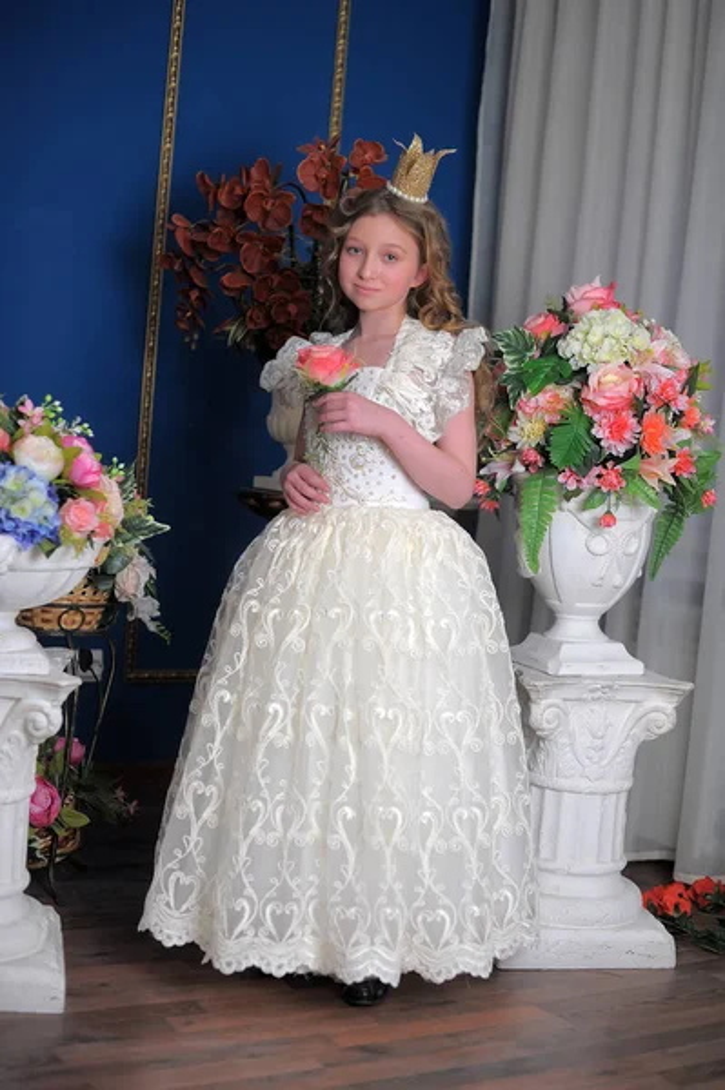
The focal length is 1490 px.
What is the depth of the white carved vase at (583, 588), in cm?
310.9
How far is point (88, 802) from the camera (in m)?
3.475
